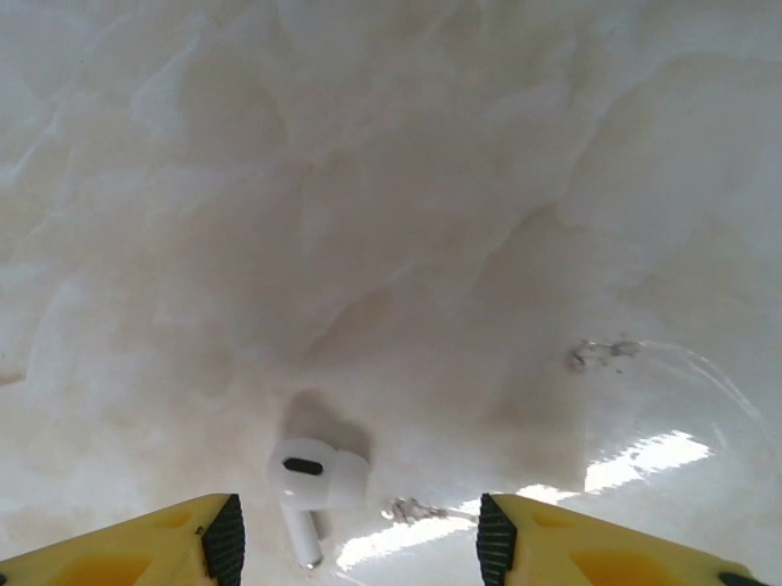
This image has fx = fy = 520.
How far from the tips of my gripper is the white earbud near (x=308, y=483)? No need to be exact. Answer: 1in
